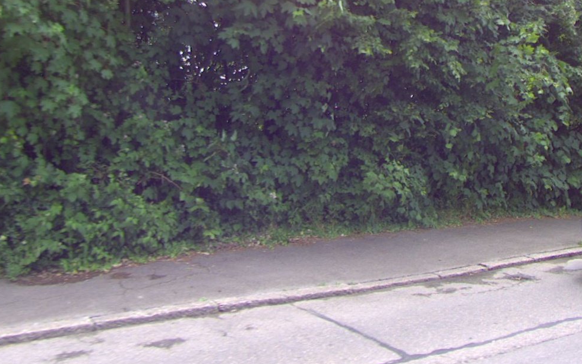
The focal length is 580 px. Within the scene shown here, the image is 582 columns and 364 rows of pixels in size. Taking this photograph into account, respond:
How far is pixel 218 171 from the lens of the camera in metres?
6.98

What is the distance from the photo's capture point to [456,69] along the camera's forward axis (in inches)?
322

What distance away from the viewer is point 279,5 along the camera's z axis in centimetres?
626

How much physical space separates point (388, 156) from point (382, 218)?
2.93 ft

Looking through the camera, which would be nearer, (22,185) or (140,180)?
(22,185)

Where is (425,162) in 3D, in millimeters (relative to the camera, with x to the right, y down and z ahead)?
(2048, -290, 9042)

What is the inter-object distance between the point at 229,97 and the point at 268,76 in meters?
0.55

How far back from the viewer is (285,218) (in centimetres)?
799

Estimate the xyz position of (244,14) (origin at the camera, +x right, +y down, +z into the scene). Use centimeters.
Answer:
(-51, -178, 635)

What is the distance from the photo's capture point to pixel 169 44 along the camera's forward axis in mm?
7346

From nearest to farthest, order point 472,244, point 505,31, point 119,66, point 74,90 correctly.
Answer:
point 74,90
point 119,66
point 472,244
point 505,31

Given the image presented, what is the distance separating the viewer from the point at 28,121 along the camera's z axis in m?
6.21

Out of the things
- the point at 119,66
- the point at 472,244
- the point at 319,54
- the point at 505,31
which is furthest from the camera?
the point at 505,31

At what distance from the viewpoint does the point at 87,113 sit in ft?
20.8

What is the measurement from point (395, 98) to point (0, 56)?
5175 mm

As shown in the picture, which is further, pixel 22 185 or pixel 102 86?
pixel 102 86

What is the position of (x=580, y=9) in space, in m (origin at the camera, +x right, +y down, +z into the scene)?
(4.95, -2.85, 10.05)

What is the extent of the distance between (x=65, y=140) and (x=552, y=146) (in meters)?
8.25

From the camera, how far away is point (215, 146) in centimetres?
712

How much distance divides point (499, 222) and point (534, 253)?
1.60 meters

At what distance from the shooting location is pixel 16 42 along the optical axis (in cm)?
503

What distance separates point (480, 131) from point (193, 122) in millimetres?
4670

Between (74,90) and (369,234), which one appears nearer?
(74,90)
